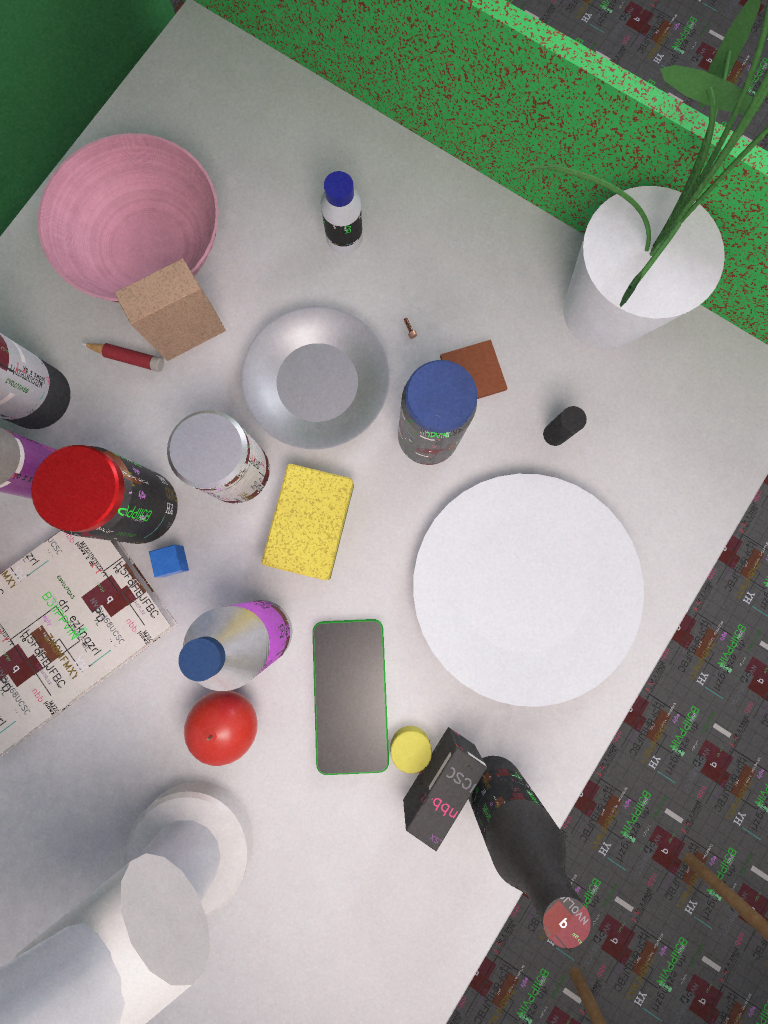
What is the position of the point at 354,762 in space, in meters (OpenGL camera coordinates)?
(-0.030, -0.258, -0.574)

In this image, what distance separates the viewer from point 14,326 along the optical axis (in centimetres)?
63.7

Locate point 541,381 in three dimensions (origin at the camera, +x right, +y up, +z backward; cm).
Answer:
(17.8, 14.8, -63.0)

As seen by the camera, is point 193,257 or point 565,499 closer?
point 565,499

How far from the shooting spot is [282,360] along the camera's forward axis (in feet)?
2.060

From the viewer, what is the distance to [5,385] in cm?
52.9

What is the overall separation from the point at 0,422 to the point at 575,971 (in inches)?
63.29

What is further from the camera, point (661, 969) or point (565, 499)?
point (661, 969)

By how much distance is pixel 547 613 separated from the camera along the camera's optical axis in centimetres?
59.6

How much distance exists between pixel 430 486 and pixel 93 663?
0.399 m

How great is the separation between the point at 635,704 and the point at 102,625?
126.9 centimetres

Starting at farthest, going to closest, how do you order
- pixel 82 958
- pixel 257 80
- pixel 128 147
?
pixel 257 80 → pixel 128 147 → pixel 82 958

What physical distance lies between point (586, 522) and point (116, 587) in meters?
0.502

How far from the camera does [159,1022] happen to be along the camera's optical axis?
21.79 inches

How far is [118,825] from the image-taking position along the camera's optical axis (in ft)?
1.885

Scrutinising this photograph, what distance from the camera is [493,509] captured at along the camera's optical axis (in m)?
0.602

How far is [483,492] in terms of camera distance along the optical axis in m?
0.597
